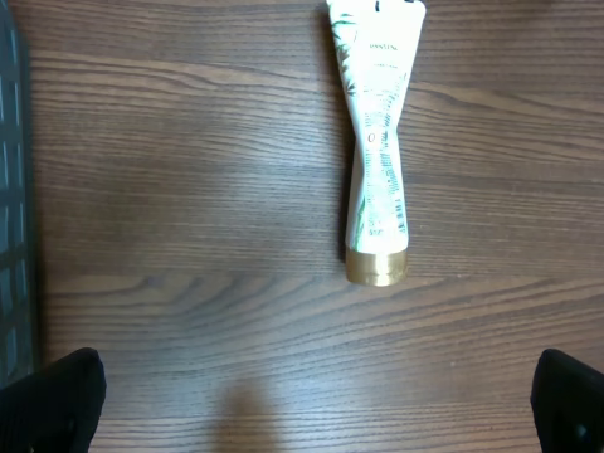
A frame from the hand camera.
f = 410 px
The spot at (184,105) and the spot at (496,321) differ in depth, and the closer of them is the spot at (184,105).
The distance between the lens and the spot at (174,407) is 0.34 metres.
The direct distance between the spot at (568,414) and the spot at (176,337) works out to 0.30 metres.
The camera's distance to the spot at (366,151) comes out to 0.29 metres.
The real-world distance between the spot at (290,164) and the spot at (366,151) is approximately 0.07 metres.
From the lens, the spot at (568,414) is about 0.08 metres away.
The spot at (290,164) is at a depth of 0.33 metres.
